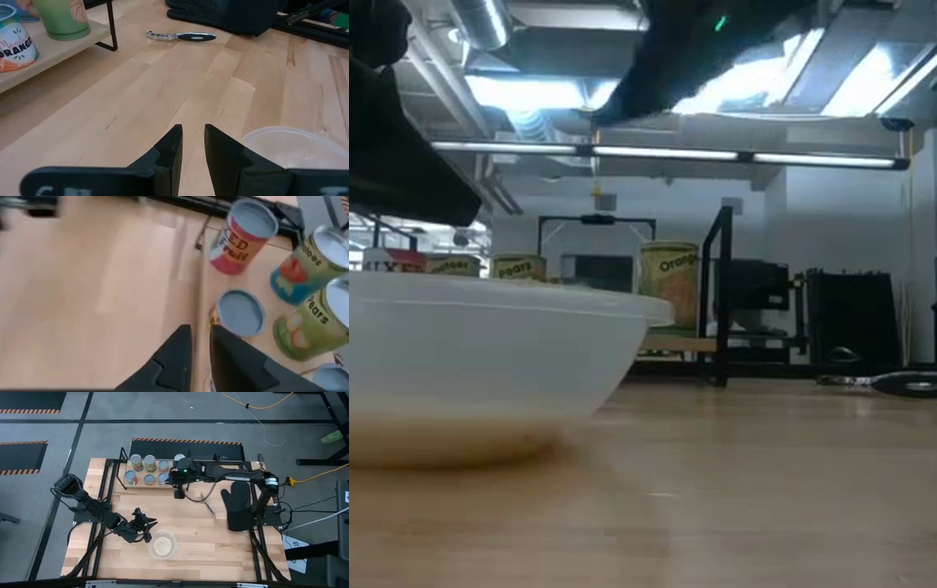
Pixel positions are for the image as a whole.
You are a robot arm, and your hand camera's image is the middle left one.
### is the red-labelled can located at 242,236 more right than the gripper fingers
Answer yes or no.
yes

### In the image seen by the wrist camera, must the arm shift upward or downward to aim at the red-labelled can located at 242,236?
Shift up.

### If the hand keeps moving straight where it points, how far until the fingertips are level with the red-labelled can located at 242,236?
23.0 centimeters more.

